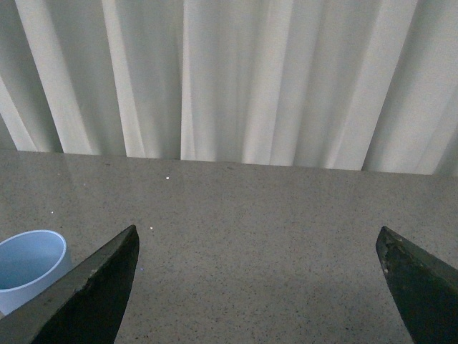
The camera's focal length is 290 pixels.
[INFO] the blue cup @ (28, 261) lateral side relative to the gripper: Left.
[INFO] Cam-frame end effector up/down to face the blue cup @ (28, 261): Down.
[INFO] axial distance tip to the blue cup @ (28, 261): 163mm.
